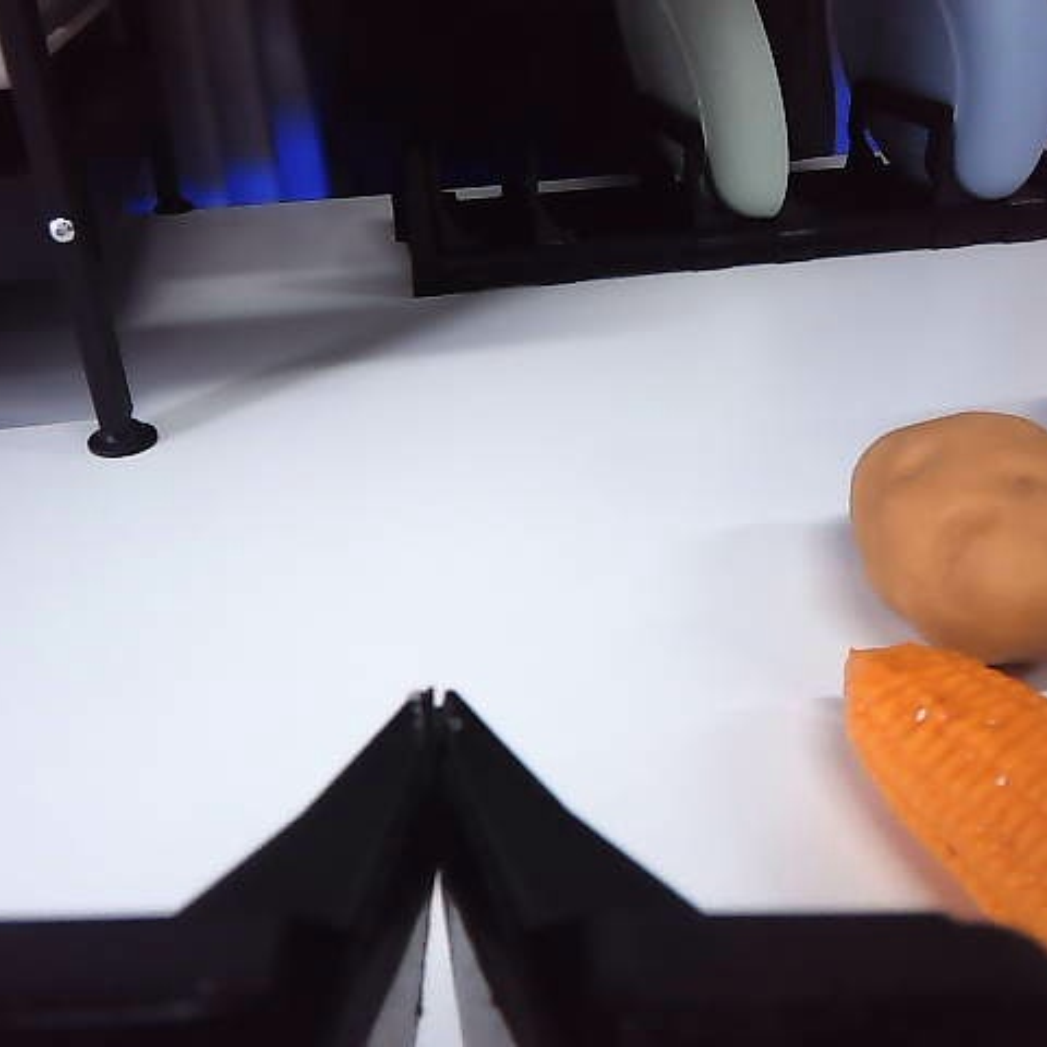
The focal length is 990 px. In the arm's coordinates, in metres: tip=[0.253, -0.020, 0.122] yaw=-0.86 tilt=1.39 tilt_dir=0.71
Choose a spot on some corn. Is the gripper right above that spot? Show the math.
Corn: pixel (1008, 797)
Going straight down, the gripper lands: below the picture
Offset right in the picture ≈ 0.109 m
Offset up in the picture ≈ 0.039 m
Picture right, in the arm's axes = (cos(yaw), sin(yaw)) = (cos(-0.86), sin(-0.86)) = (0.652, -0.758)
Picture up, in the arm's axes = (-sin(yaw), cos(yaw)) = (0.758, 0.652)
Move = offset right × picture right + offset up × picture up = 0.109 × (0.652, -0.758) + 0.039 × (0.758, 0.652) = (0.101, -0.057) m
Target = tip + move = (0.253, -0.020) + (0.101, -0.057) = (0.354, -0.077) m
Length of the move = √(0.101² + (-0.057)²) = 0.116 m
Lined up (within 0.02 m)? 0.116 ≥ 0.02, so no
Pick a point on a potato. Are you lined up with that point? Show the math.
Potato: pixel (987, 531)
Going straight down, the gripper lands: below the picture
Offset right in the picture ≈ 0.134 m
Offset up in the picture ≈ 0.110 m
Picture right, in the arm's axes = (cos(yaw), sin(yaw)) = (cos(-0.86), sin(-0.86)) = (0.652, -0.758)
Picture up, in the arm's axes = (-sin(yaw), cos(yaw)) = (0.758, 0.652)
Move = offset right × picture right + offset up × picture up = 0.134 × (0.652, -0.758) + 0.110 × (0.758, 0.652) = (0.171, -0.030) m
Target = tip + move = (0.253, -0.020) + (0.171, -0.030) = (0.424, -0.050) m
Length of the move = √(0.171² + (-0.030)²) = 0.174 m
Lined up (within 0.02 m)? 0.174 ≥ 0.02, so no
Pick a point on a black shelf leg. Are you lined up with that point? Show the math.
Black shelf leg: pixel (103, 328)
Going straight down, the gripper lands: below the picture
Offset right in the picture ≈ -0.129 m
Offset up in the picture ≈ 0.271 m
Picture right, in the arm's axes = (cos(yaw), sin(yaw)) = (cos(-0.86), sin(-0.86)) = (0.652, -0.758)
Picture up, in the arm's axes = (-sin(yaw), cos(yaw)) = (0.758, 0.652)
Move = offset right × picture right + offset up × picture up = -0.129 × (0.652, -0.758) + 0.271 × (0.758, 0.652) = (0.121, 0.274) m
Target = tip + move = (0.253, -0.020) + (0.121, 0.274) = (0.374, 0.254) m
Length of the move = √(0.121² + 0.274²) = 0.300 m
Lined up (within 0.02 m)? 0.300 ≥ 0.02, so no
